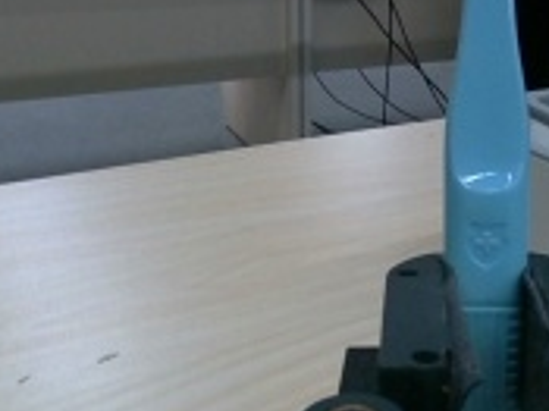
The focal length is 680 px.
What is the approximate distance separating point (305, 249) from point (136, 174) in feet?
0.49

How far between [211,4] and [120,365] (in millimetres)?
1508

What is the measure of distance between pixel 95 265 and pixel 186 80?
143.8 cm

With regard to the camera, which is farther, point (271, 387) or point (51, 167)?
point (51, 167)

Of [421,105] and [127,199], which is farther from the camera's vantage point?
[421,105]

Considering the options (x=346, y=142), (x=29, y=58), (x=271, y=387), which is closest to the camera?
(x=271, y=387)

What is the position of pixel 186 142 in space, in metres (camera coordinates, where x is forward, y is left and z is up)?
(2.370, 0.270, 0.200)

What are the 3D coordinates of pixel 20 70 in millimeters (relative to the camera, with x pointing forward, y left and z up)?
(1647, 527, 283)

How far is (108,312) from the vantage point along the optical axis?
34.4cm

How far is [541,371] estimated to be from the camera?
82 mm

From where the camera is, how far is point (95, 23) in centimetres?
165.0

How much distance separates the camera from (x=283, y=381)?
29.3cm

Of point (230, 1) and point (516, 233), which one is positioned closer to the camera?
point (516, 233)

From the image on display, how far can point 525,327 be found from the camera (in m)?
0.09

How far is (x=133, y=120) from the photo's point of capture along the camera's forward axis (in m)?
2.53

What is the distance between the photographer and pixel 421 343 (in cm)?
7.7

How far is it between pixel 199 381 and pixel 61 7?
4.794ft

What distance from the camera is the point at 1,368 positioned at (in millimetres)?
311

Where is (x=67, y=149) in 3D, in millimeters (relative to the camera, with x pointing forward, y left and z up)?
(2305, 613, 166)

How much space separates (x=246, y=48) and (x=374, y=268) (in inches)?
58.50

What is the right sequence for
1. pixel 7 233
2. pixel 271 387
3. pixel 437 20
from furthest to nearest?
pixel 437 20, pixel 7 233, pixel 271 387

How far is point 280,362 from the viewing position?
305mm

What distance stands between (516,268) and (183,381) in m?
0.23
